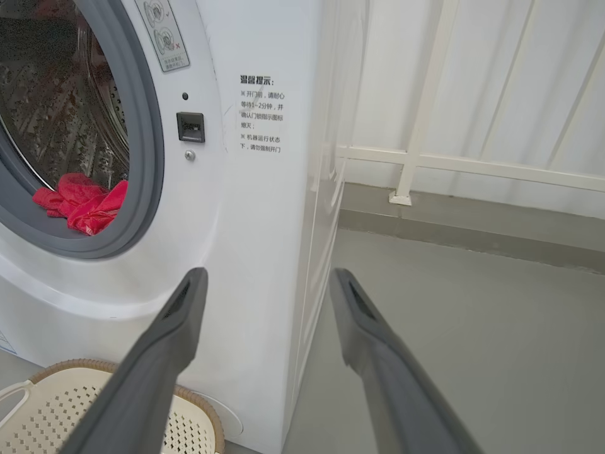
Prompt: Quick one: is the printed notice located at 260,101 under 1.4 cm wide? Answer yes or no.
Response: No

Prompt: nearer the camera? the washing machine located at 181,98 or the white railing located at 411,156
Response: The washing machine

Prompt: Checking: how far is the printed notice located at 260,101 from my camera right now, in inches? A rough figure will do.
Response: About 8 in

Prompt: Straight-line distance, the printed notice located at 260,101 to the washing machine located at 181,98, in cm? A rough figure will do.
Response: About 7 cm

